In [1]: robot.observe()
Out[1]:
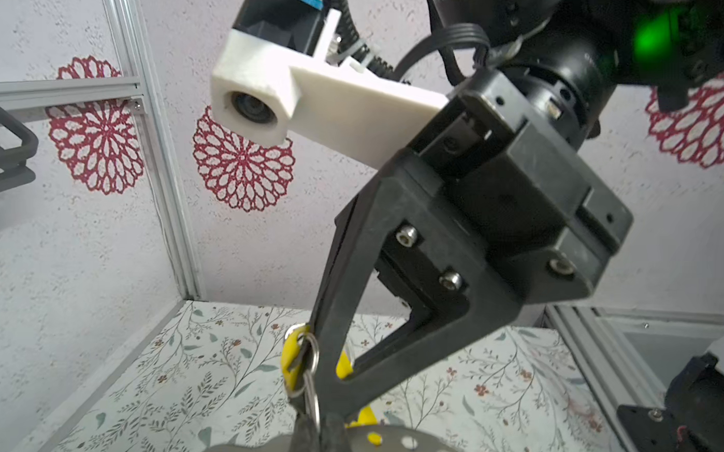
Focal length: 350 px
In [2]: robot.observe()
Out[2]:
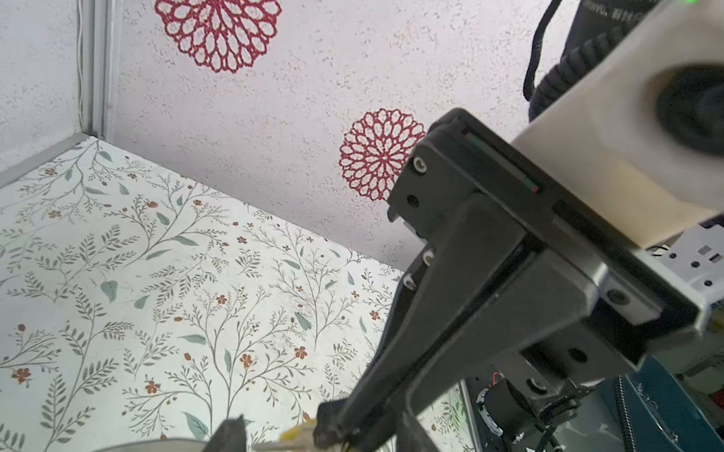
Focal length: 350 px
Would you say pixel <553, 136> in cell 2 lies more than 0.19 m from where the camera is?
Nope.
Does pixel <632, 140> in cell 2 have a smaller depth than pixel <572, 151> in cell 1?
Yep.
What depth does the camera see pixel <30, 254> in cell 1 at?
0.430 m.
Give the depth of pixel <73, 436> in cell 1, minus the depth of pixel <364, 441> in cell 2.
0.324 m.
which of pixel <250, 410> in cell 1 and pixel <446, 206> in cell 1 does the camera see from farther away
Pixel <250, 410> in cell 1.
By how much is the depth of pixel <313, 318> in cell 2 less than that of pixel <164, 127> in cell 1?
0.134 m.
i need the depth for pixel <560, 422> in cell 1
0.471 m.
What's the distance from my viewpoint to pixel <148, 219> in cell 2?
0.494 m.
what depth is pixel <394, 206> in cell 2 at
0.166 m.
